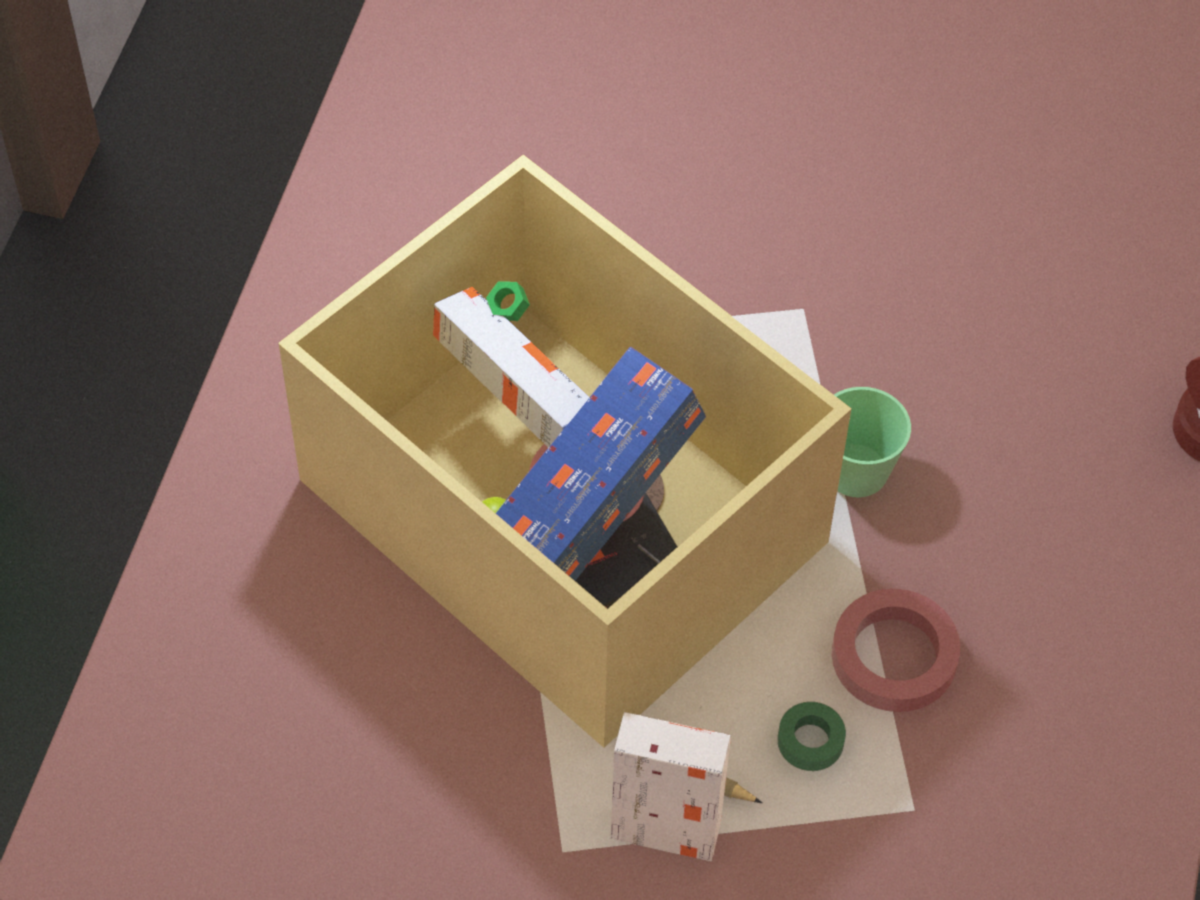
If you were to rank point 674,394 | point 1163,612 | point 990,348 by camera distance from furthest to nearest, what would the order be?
1. point 990,348
2. point 1163,612
3. point 674,394

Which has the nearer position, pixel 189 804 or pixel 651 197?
pixel 189 804

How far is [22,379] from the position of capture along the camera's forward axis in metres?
3.61

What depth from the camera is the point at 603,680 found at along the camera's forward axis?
7.097ft

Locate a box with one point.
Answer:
[507,364]

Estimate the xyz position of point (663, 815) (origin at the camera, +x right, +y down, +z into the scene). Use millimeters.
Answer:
(53, 307, 2152)

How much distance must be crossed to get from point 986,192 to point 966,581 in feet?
1.52

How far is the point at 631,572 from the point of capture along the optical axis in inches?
91.17

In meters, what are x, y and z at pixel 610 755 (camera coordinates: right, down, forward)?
(0.009, 0.269, 2.260)

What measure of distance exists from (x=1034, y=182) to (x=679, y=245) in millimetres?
375

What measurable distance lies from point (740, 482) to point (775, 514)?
0.20m

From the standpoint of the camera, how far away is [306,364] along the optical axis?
7.279 ft

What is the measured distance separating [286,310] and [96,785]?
20.98 inches

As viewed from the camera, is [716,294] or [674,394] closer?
[674,394]

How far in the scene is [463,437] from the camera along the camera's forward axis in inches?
96.05

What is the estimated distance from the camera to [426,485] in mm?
2183

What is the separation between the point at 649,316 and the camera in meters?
2.34

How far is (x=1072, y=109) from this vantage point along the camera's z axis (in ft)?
8.79
